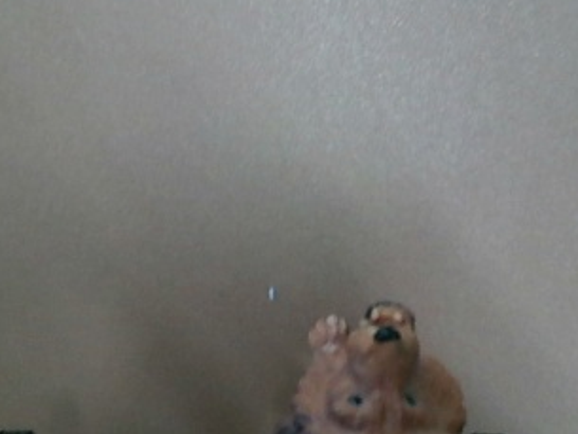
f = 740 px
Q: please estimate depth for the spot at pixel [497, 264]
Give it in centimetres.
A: Around 18.3 centimetres.
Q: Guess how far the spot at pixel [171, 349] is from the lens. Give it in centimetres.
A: Around 19.1 centimetres.
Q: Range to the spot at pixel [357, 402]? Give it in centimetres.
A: Around 13.6 centimetres.
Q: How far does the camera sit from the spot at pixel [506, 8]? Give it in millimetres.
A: Around 178 millimetres.
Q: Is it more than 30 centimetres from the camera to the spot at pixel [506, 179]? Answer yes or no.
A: No.
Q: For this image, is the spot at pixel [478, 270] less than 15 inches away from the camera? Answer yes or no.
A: Yes.
